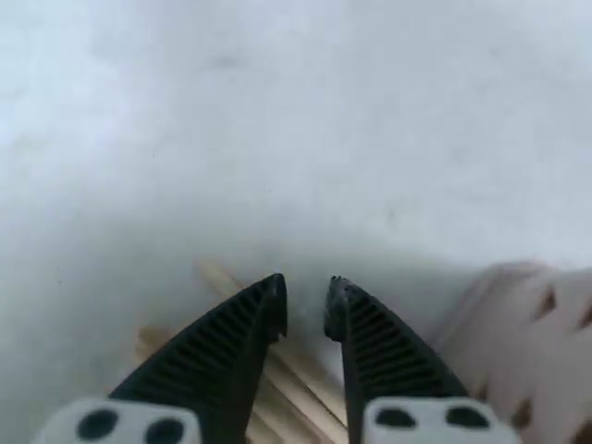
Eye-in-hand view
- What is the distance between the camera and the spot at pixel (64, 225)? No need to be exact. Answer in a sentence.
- Relative to the camera, the spot at pixel (64, 225) sits at a depth of 135 millimeters.
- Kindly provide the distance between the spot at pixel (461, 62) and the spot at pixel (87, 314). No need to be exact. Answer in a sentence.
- Measured point to point, the spot at pixel (461, 62) and the spot at pixel (87, 314) are 155 millimeters apart.
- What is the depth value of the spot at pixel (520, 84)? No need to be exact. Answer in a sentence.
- The spot at pixel (520, 84) appears at a camera distance of 155 millimeters.
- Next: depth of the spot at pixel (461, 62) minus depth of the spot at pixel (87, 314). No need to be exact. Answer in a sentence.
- Behind the spot at pixel (87, 314), at a greater camera distance, sits the spot at pixel (461, 62), by 22 millimeters.
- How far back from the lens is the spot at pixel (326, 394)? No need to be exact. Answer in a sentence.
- In this image, the depth of the spot at pixel (326, 394) is roughly 134 millimeters.
